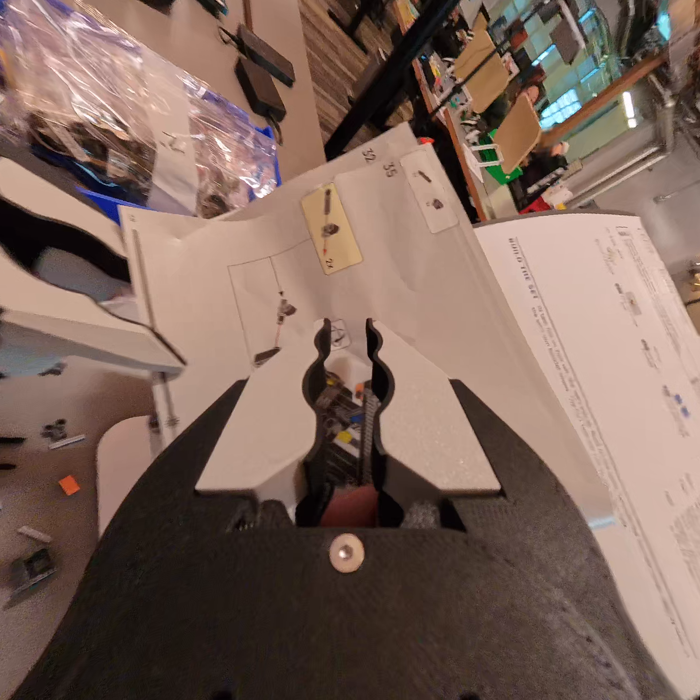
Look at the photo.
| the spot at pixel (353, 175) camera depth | 7.1 inches |
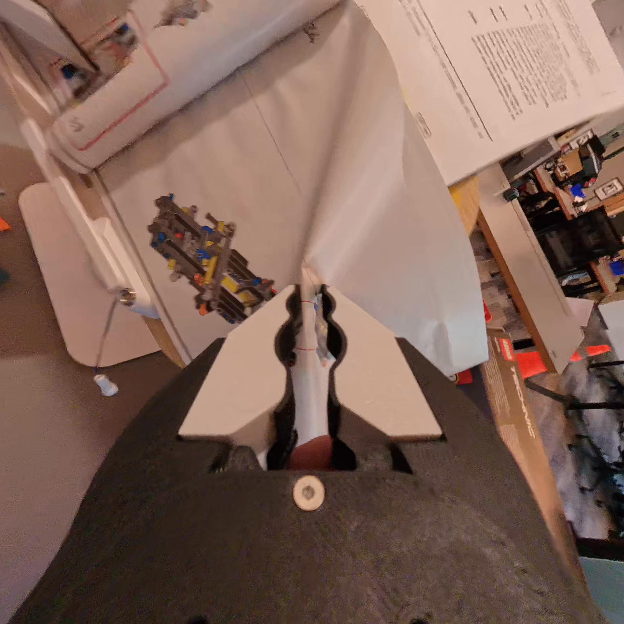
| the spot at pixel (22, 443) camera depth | 9.3 inches |
